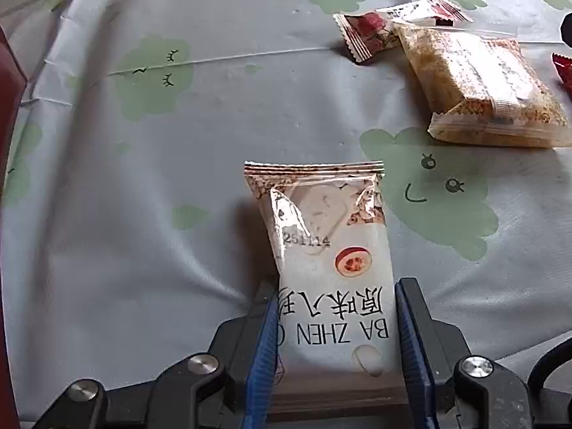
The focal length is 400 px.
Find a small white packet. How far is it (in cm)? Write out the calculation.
Location: (324, 215)
Opposite edges: (279, 287), (392, 276)
Span in the image = √((392 - 279)² + (287 - 276)²) = 114 px
Real span ≈ 3.3 cm
Depth = focal length × real span / span in the image = 400 × 3.3 / 114 = 11.6 cm
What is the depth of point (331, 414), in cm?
10.2
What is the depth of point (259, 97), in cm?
18.0
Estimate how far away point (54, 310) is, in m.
0.114
